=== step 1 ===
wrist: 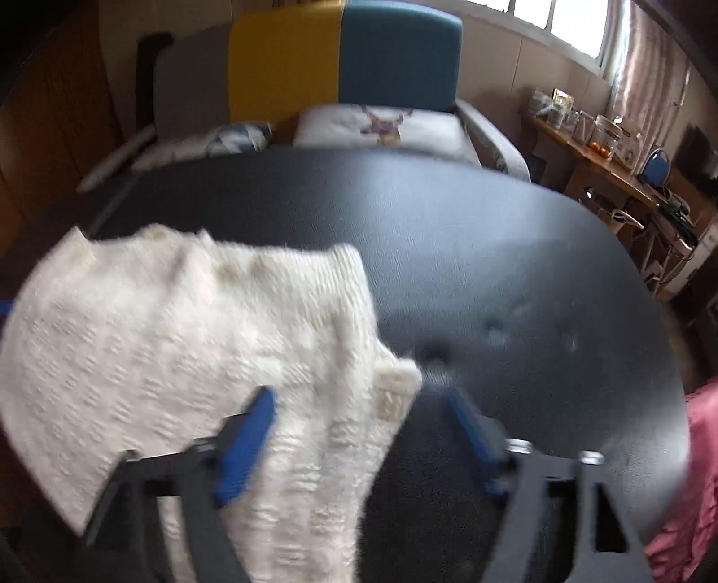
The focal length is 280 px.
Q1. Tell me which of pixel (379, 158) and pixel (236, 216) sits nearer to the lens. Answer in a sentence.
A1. Pixel (236, 216) is closer to the camera.

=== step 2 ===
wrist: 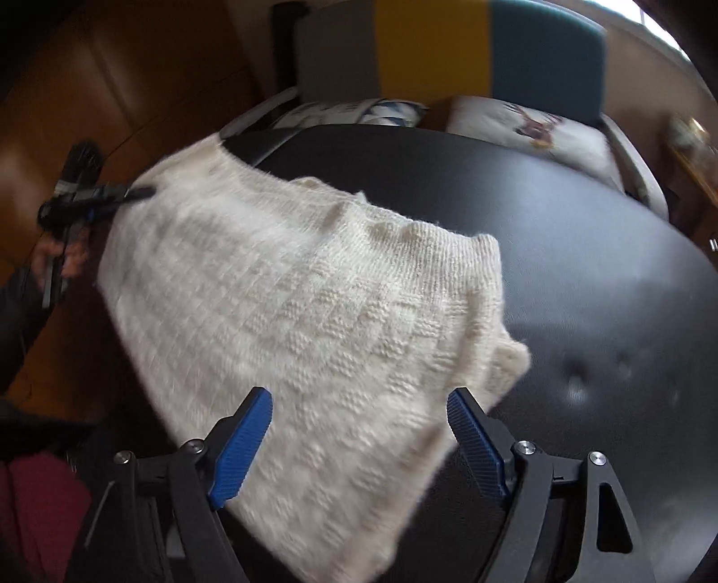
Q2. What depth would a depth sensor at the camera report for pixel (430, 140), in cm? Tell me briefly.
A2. Somewhere near 31.4 cm.

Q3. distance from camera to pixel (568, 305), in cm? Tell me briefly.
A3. About 17.2 cm from the camera.

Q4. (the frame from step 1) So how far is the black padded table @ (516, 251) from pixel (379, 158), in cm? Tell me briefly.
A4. Roughly 22.5 cm in a straight line.

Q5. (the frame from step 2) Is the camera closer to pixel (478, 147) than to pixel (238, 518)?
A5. Nope

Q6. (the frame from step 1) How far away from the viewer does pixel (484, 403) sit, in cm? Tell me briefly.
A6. 17.6 cm or so.

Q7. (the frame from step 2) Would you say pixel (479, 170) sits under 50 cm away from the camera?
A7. Yep

